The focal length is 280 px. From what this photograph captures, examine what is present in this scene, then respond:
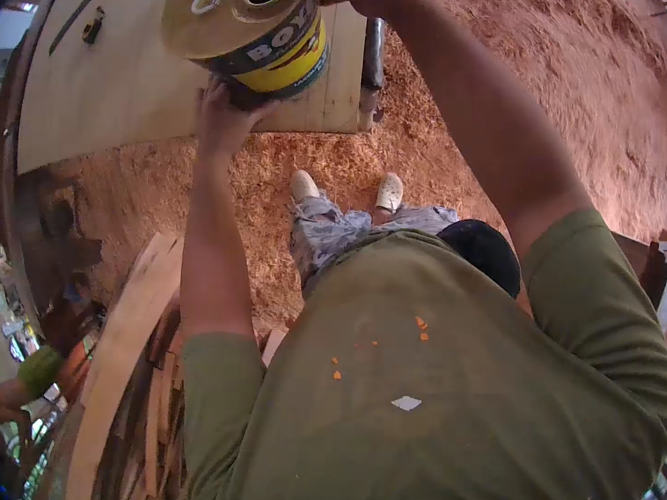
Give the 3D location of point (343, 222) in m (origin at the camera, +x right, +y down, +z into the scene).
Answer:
(0.025, -0.068, 0.691)

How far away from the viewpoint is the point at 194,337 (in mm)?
270

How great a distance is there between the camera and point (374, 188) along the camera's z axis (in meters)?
1.255

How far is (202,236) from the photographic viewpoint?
323 millimetres

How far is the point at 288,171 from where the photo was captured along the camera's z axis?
1.271 meters

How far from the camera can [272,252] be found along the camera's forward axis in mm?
1397

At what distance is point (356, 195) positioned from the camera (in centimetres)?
127.9

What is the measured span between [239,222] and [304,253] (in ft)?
2.875

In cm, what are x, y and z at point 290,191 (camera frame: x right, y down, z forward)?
(-20.2, -27.2, 129.5)

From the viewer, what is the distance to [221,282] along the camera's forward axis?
307mm

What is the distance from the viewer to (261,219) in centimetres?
135.5

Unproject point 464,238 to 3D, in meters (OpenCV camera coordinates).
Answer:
(0.236, -0.020, 0.468)

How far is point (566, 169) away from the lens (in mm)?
161
